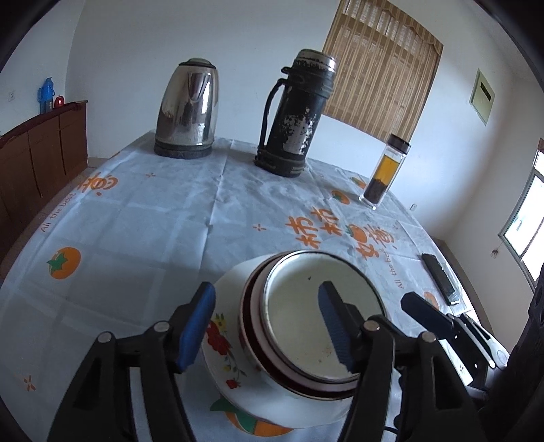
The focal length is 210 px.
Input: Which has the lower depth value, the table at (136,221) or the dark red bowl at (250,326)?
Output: The dark red bowl
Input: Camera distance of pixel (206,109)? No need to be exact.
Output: 16 inches
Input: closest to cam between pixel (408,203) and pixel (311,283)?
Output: Pixel (311,283)
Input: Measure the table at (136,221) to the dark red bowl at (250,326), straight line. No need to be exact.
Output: 9 inches
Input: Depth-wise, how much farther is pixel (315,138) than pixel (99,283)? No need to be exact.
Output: 60 inches
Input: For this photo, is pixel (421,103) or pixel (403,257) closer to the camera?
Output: Pixel (403,257)
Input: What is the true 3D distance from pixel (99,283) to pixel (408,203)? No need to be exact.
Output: 108 inches
